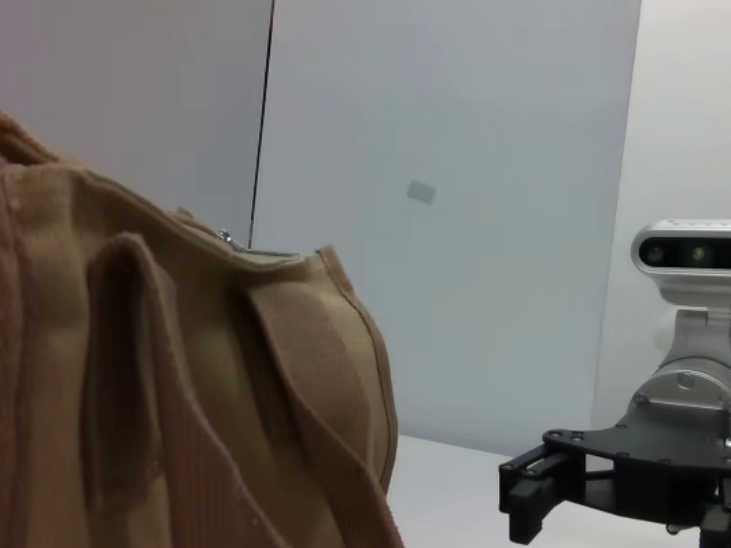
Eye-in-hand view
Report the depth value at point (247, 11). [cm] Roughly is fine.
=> 100cm
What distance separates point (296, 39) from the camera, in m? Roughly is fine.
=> 1.05m
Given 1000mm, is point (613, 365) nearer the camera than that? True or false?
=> False
